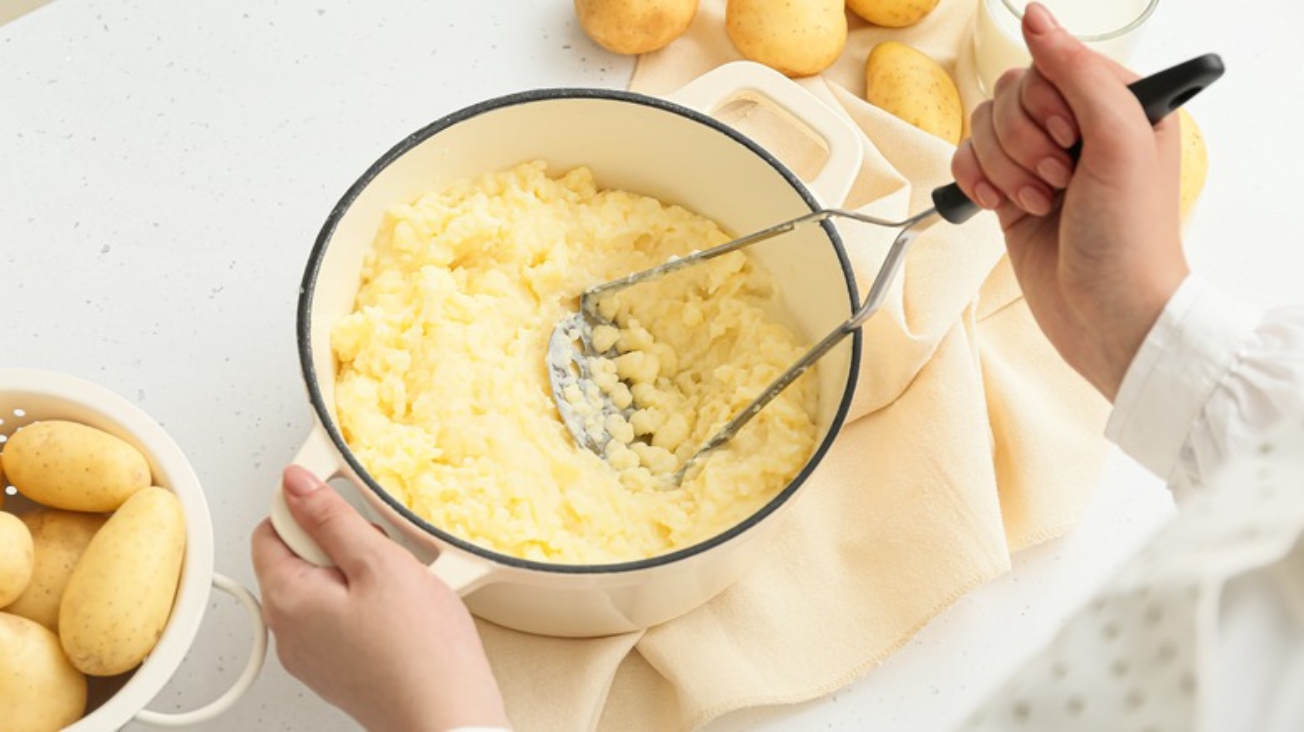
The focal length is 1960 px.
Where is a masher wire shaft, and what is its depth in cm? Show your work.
Pixel: (835, 333)
Edges: (681, 483), (928, 209)
Size in pixels = sqrt((928 - 681)^2 + (483 - 209)^2) = 369 px
Real size: about 14.5 cm
Distance = focal length * real size / size in pixels = 1960 * 14.5 / 369 = 77.0 cm
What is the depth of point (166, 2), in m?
0.959
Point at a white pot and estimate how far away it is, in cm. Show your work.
Pixel: (639, 167)
Edges: (438, 574), (749, 67)
Size in pixels = sqrt((749 - 438)^2 + (574 - 67)^2) = 595 px
Real size: about 25.1 cm
Distance = focal length * real size / size in pixels = 1960 * 25.1 / 595 = 82.7 cm
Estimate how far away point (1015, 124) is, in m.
0.714
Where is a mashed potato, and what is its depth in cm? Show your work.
Pixel: (495, 383)
Edges: (351, 313), (813, 440)
Size in pixels = sqrt((813 - 351)^2 + (440 - 313)^2) = 479 px
Real size: about 20.3 cm
Distance = focal length * real size / size in pixels = 1960 * 20.3 / 479 = 83.1 cm
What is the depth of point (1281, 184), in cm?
96.8
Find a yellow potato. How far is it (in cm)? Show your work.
Pixel: (124, 585)
Edges: (86, 672), (166, 490)
Size in pixels = sqrt((166 - 86)^2 + (672 - 490)^2) = 199 px
Real size: about 7.2 cm
Distance = focal length * real size / size in pixels = 1960 * 7.2 / 199 = 70.9 cm
